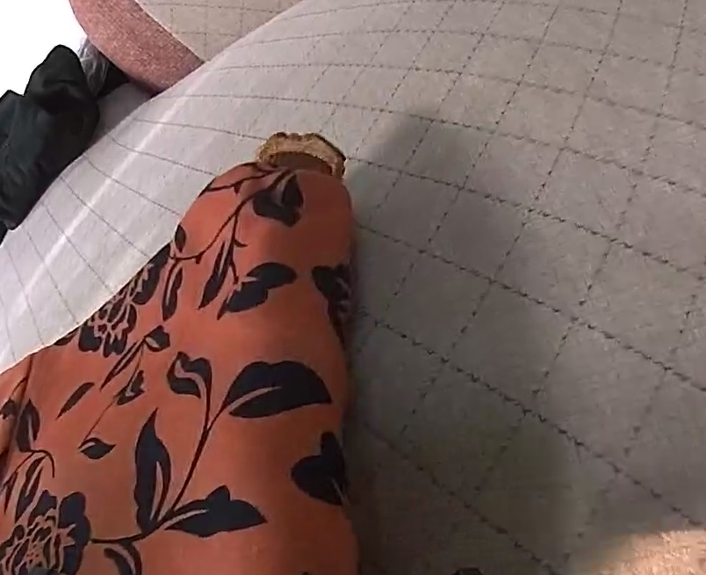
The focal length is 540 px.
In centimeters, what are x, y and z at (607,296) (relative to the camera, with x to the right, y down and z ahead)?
(8.6, -0.1, 16.7)

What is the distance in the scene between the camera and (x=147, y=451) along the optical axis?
164 mm

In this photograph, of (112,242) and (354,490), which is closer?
(354,490)

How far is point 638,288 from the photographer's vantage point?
0.534 feet

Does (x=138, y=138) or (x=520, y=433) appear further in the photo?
(x=138, y=138)

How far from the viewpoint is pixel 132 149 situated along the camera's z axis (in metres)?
0.494

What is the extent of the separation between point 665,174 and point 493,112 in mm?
93

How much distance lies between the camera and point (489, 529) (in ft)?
0.480

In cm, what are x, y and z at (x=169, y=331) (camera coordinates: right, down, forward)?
(-7.1, 1.6, 20.0)

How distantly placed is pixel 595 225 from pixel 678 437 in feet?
0.271

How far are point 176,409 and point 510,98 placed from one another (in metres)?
0.210

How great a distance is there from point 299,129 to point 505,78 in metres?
0.135

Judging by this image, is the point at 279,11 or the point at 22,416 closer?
the point at 22,416

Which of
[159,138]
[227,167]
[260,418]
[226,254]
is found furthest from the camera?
[159,138]

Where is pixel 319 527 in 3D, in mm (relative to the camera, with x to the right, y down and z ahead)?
(-8, 62, 130)

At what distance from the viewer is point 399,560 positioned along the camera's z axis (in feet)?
0.507

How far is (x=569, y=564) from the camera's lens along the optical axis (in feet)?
0.420

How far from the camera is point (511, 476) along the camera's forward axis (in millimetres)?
152

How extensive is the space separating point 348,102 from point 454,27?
88 millimetres

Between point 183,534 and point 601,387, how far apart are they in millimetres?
132

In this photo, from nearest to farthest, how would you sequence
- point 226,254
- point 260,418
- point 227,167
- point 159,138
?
point 260,418 < point 226,254 < point 227,167 < point 159,138

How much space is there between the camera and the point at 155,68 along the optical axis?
1.766ft

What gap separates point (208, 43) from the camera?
52.1cm
